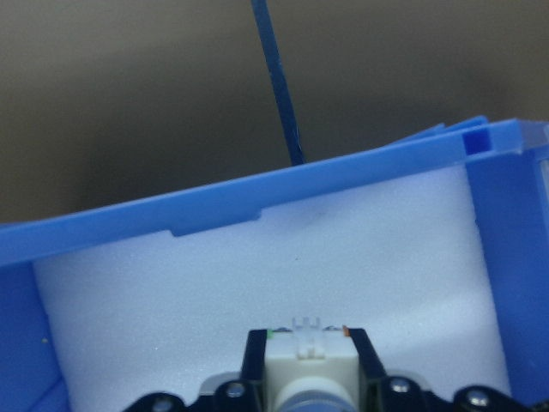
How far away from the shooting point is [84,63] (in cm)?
26.6

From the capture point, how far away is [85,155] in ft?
0.875

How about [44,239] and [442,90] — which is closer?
[44,239]

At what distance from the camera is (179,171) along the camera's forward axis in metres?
0.273

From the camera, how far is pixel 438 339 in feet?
0.941

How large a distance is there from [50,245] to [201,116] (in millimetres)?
156

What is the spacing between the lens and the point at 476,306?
289mm

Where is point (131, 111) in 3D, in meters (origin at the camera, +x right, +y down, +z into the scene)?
(-0.099, -0.064, 0.270)

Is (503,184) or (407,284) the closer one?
(503,184)

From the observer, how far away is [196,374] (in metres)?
0.272

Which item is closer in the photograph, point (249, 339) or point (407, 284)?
point (249, 339)

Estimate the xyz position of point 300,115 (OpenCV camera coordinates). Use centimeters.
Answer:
(1.6, -6.4, 28.2)

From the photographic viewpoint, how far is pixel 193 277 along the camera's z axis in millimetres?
271

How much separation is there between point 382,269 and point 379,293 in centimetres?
1.8

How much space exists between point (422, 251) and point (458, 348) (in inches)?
2.99

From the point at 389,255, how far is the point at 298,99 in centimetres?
12.8

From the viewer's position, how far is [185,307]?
0.271 meters
